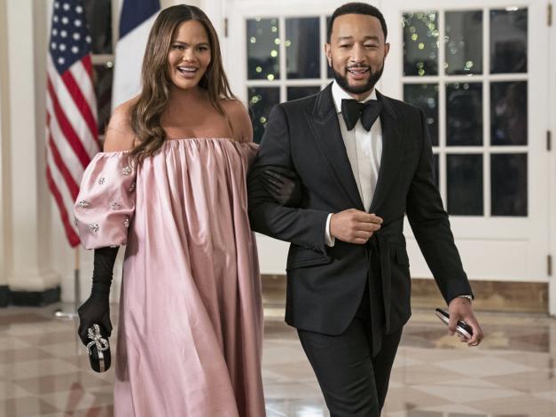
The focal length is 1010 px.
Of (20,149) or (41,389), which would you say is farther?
(20,149)

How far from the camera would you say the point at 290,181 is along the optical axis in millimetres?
2418

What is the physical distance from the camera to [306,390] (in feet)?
15.1

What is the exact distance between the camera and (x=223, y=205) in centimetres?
263

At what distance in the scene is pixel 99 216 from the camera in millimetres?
2610

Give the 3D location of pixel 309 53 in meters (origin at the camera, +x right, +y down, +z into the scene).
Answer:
(0.21, -1.03, 6.71)

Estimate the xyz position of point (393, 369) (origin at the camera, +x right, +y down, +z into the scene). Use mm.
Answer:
(573, 800, 5039)

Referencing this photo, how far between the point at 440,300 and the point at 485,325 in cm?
52

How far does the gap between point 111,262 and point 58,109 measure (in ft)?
13.4

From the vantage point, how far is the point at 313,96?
2.54 meters

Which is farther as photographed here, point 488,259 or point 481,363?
point 488,259

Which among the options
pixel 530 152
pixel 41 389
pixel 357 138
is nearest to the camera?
pixel 357 138

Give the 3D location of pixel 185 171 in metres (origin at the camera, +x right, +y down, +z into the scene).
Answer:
(-0.24, -0.10, 2.62)

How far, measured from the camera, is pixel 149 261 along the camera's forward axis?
260cm

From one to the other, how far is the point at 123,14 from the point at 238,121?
13.3 ft

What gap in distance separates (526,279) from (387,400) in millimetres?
2245

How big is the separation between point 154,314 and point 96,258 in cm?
23

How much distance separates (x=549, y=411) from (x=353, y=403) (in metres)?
2.19

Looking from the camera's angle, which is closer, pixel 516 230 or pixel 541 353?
pixel 541 353

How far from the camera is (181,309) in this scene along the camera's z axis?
8.38 feet

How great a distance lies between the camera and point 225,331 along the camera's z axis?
266 cm

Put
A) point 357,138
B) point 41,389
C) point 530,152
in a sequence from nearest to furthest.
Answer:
point 357,138 < point 41,389 < point 530,152

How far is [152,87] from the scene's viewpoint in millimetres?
2648
